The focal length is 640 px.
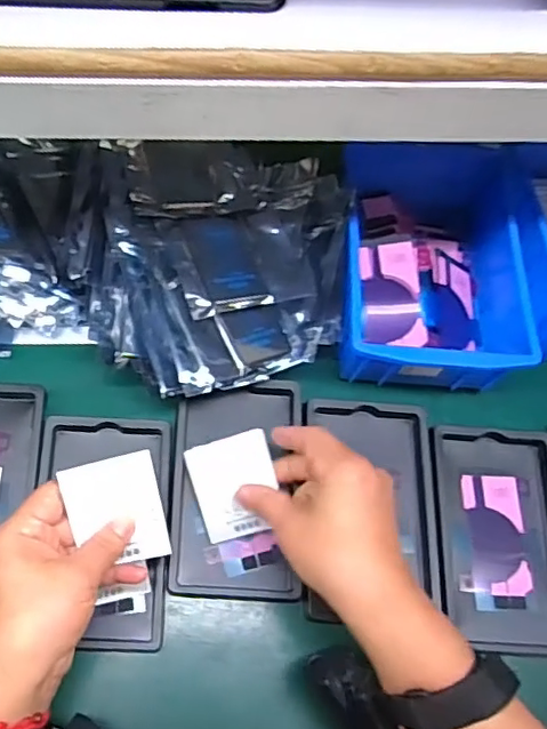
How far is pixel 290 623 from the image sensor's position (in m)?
0.433

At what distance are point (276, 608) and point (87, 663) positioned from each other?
0.445 feet

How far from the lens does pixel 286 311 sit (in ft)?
1.577

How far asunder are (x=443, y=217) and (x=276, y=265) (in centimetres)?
18.2

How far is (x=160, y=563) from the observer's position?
1.385 ft

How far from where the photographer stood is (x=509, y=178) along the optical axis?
53.8cm

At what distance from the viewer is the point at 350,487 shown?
37.5cm

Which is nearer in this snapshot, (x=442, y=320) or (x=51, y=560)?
(x=51, y=560)

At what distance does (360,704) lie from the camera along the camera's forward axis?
37.0 centimetres

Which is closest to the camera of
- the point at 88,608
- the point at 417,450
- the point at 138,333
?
the point at 88,608

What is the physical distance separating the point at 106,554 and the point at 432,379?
28.4 cm

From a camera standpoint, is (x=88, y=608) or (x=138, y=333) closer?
(x=88, y=608)

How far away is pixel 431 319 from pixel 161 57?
0.285 m

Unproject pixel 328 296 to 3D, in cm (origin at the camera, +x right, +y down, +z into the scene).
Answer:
(3.8, -4.8, 49.0)

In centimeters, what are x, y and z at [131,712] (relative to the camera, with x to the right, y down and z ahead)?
(-9.5, 23.5, 40.3)

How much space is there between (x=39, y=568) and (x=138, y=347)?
6.98 inches

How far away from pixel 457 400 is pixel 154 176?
0.964ft

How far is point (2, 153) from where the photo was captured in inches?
18.95

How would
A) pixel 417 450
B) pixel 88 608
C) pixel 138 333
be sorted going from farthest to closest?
pixel 417 450 → pixel 138 333 → pixel 88 608

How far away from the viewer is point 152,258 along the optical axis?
463 mm

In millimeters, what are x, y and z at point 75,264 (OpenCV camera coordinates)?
(-147, -72, 464)

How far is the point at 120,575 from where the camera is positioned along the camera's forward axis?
0.381 m
